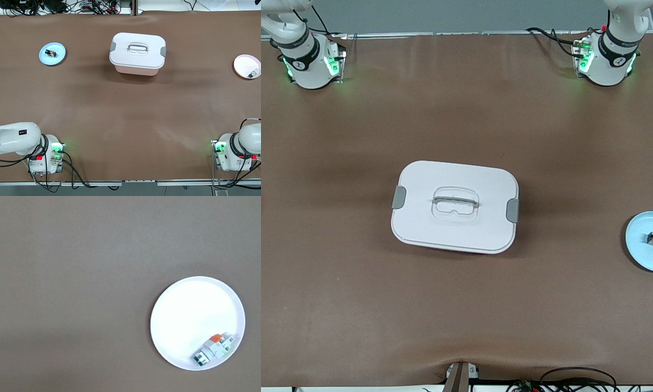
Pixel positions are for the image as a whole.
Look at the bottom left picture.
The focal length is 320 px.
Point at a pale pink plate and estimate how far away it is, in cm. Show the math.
Position in the image: (183, 315)
Endpoints: (197, 276), (197, 371)
Span in pixels = 371 - 276 = 95 px
Physical span ≈ 18.6 cm
Depth = focal length * physical span / span in pixels = 320 * 18.6 / 95 = 62.7 cm
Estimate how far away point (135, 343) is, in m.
0.643
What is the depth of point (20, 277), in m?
0.627
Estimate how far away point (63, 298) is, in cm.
63.2
